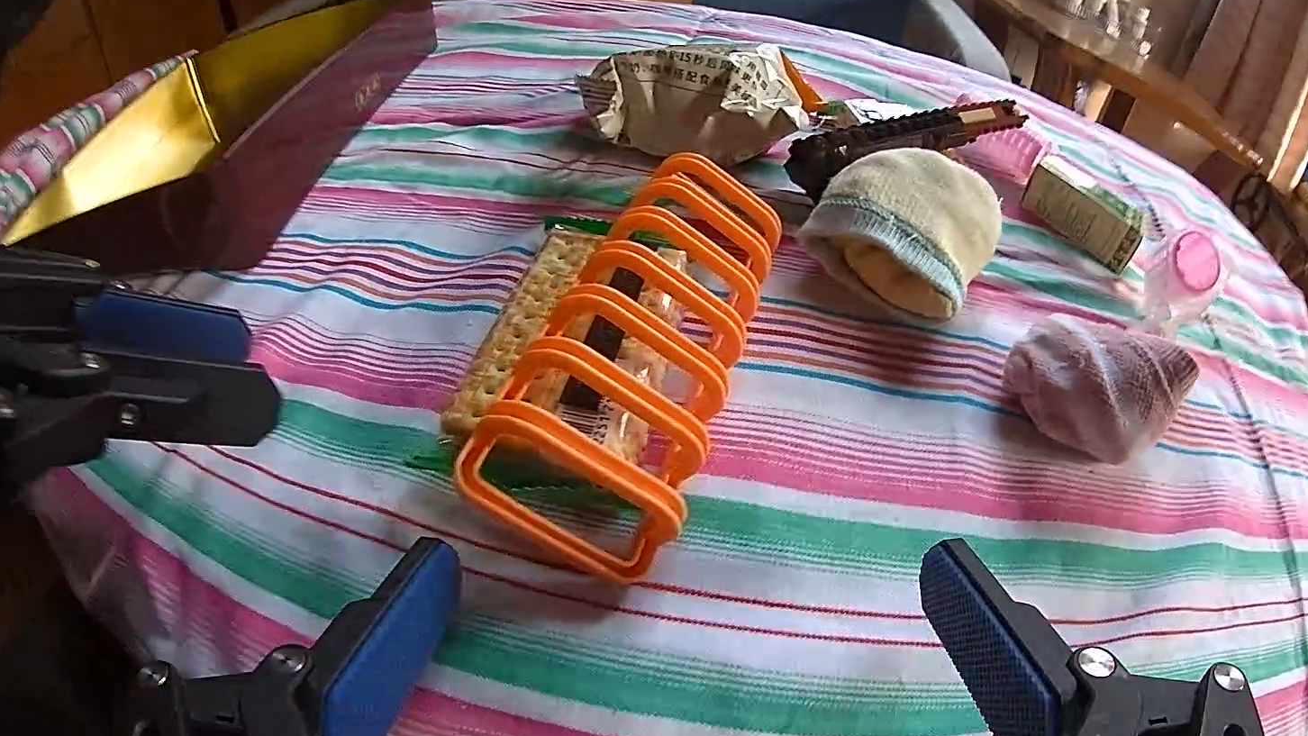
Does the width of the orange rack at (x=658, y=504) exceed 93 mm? no
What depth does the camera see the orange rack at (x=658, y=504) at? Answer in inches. 4.3 in, roughly.
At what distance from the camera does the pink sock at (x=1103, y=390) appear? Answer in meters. 0.130 m, roughly.
